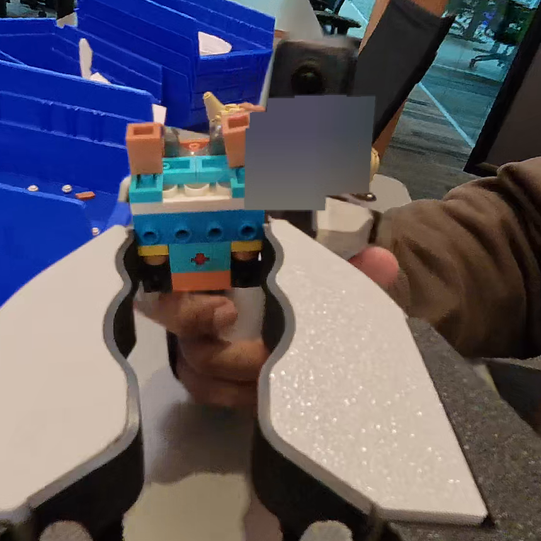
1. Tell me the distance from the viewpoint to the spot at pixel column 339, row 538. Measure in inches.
2.4 in from the camera.
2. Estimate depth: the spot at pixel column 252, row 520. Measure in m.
Looks like 0.257 m.
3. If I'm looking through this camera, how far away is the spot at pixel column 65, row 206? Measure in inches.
Maybe 10.2 in.
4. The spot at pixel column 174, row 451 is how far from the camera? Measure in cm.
I'd say 27.5 cm.
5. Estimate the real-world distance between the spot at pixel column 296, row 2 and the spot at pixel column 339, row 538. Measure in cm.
Close to 269.8 cm.
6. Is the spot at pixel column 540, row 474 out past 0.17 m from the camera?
No.
